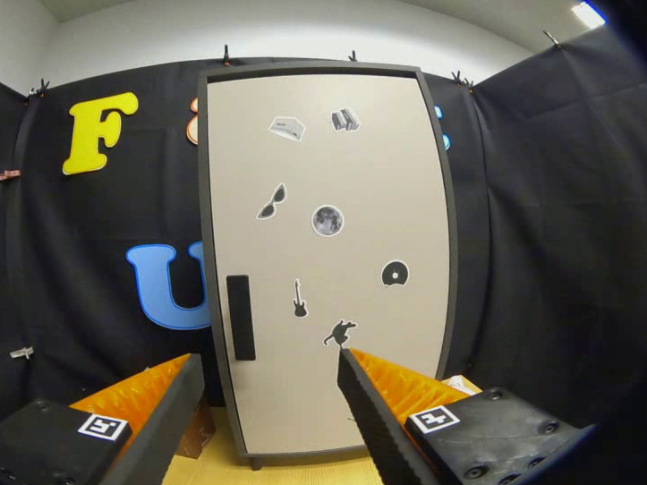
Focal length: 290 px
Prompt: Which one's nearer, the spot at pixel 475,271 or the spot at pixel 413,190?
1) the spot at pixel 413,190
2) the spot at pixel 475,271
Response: 1

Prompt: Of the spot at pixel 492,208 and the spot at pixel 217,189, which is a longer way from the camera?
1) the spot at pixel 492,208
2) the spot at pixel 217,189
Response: 1

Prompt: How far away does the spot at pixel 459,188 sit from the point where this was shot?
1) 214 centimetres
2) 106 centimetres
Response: 2

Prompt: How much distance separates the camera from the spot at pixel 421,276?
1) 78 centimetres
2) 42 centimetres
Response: 2

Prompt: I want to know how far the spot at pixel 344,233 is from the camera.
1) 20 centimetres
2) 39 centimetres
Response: 2

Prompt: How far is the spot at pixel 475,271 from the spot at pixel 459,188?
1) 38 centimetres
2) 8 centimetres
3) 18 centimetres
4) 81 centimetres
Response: 1

